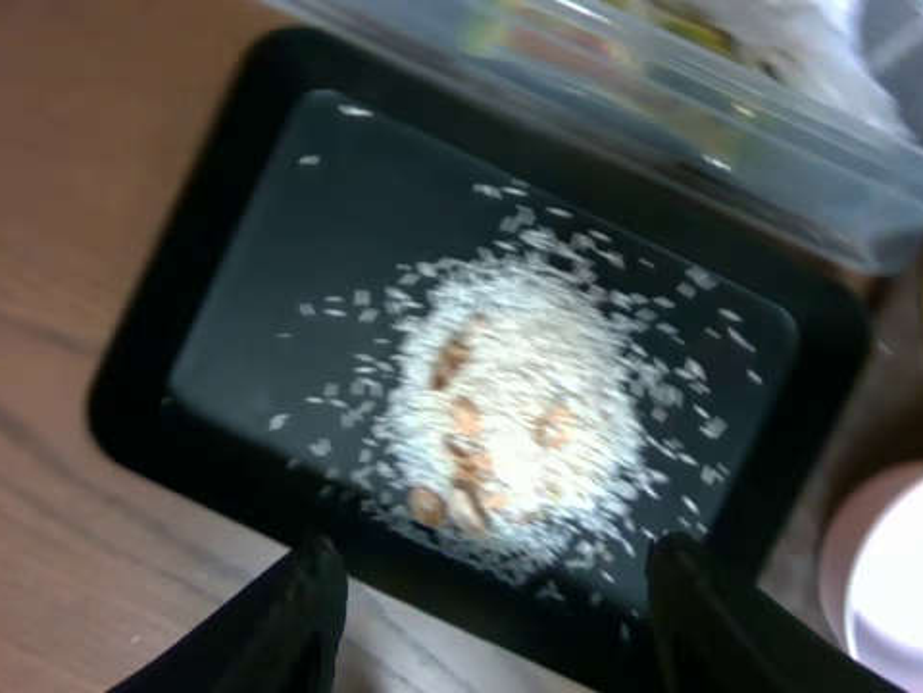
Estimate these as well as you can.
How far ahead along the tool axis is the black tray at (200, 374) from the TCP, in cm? 17.4 centimeters.
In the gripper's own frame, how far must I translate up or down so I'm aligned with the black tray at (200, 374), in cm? 6.1 centimeters down.
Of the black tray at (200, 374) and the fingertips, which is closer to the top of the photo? The black tray at (200, 374).
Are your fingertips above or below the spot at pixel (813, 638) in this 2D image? Above.
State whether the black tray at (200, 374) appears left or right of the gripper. Left.
